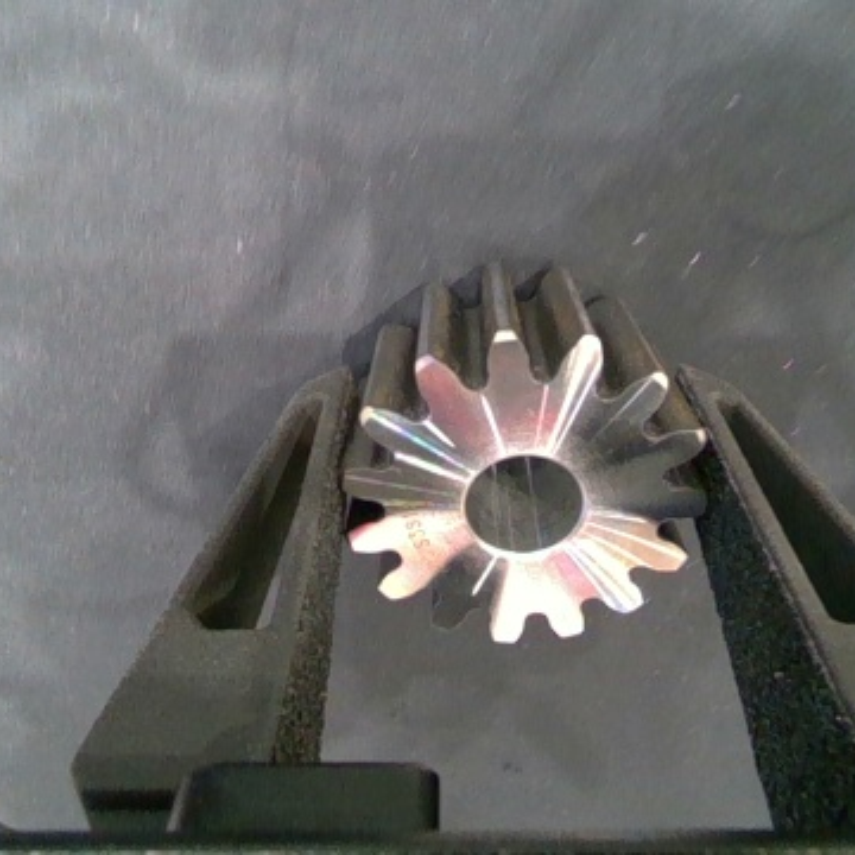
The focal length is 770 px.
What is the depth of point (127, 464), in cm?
14.3
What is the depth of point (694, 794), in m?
0.19
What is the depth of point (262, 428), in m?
0.14
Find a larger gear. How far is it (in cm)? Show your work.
Location: (528, 488)
Edge pixels: (362, 406), (702, 506)
Size in pixels = sqrt((702 - 362)^2 + (506 - 406)^2) = 354 px
Physical size ≈ 4.8 cm
Depth = focal length * physical size / size in pixels = 770 * 4.8 / 354 = 10.4 cm
